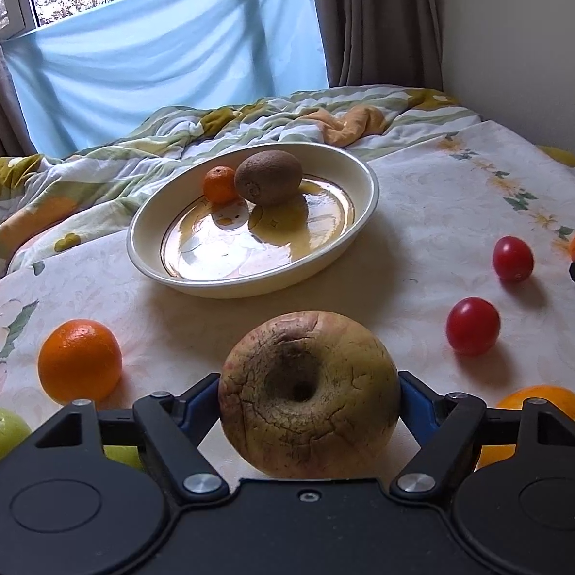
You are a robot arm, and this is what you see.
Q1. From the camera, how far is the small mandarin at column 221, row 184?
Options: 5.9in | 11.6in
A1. 11.6in

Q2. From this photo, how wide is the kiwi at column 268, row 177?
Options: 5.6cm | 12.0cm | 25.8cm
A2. 5.6cm

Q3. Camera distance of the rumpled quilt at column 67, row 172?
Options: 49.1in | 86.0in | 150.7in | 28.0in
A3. 28.0in

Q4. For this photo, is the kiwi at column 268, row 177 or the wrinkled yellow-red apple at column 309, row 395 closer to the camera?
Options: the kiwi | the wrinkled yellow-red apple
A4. the wrinkled yellow-red apple

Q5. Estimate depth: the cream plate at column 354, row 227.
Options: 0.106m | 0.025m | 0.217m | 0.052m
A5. 0.217m

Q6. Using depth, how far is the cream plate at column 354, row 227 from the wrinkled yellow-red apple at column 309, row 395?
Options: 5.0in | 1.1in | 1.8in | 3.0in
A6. 5.0in

